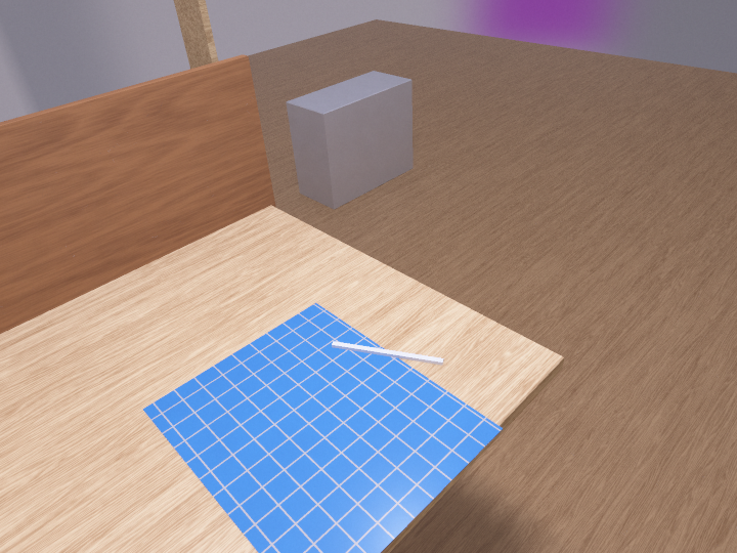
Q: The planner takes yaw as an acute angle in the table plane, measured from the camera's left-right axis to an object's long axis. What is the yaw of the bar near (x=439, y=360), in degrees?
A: 16
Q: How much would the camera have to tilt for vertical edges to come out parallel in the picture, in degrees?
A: 37
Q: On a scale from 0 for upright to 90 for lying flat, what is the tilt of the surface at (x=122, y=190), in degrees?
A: 0
